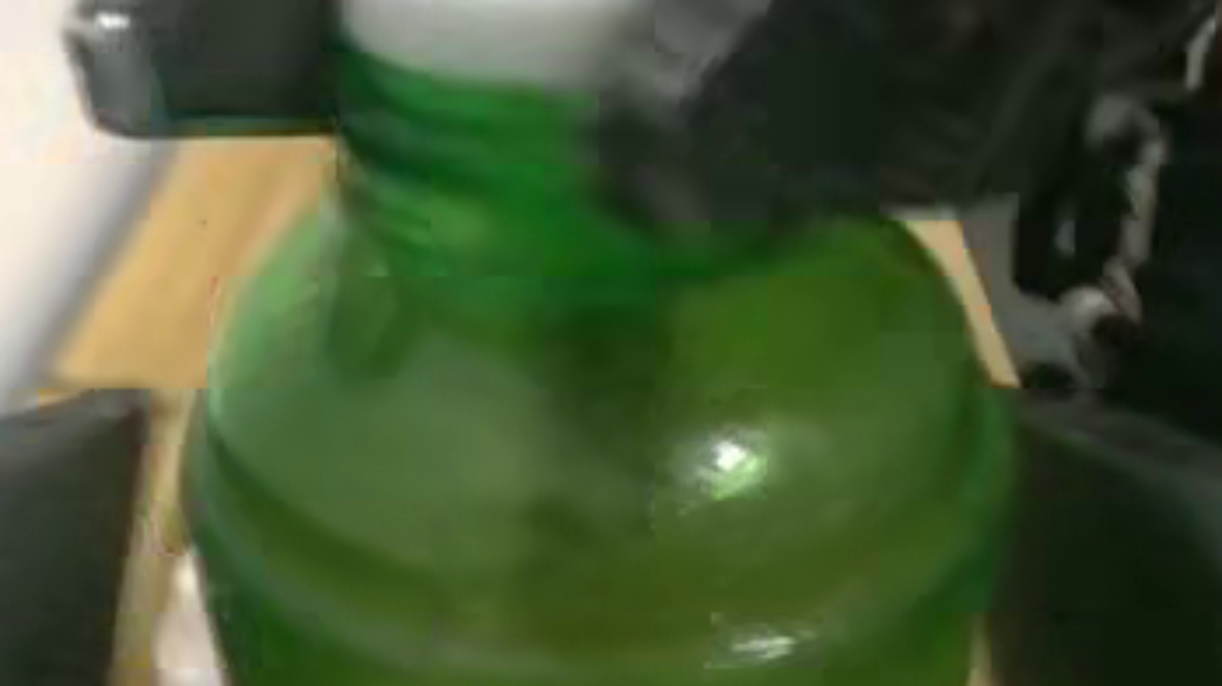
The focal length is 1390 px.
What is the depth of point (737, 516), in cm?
6.9
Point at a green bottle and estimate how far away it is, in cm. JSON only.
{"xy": [596, 526], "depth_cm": 6.9}
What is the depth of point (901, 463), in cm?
7.2
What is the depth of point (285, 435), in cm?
7.6
